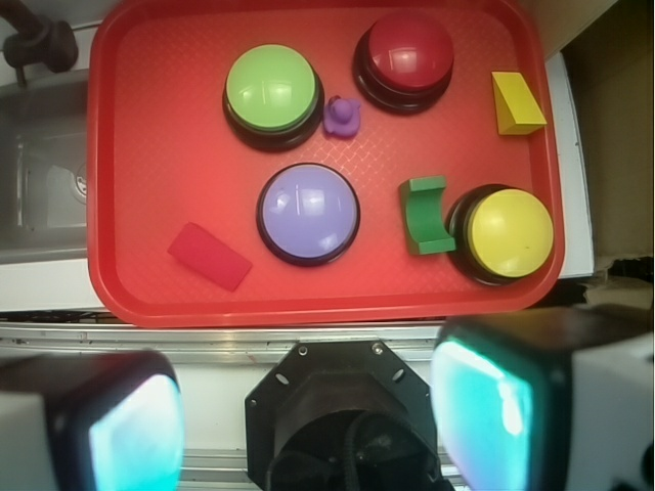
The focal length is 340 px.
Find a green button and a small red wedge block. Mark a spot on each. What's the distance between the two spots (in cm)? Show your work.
Green button: at (271, 92), depth: about 25.3 cm
Small red wedge block: at (210, 257), depth: about 27.4 cm
Offset across the image: about 13.6 cm
Depth offset = 27.4 - 25.3 = 2.1 cm
Distance = sqrt(offset across the image^2 + depth offset^2) = sqrt(13.6^2 + 2.1^2) = 13.8 cm
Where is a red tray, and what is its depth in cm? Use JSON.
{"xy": [134, 123], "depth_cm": 28.8}
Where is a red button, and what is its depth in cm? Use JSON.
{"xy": [406, 53], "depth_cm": 25.8}
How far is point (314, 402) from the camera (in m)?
0.22
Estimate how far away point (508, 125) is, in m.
0.28
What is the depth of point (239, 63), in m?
0.26
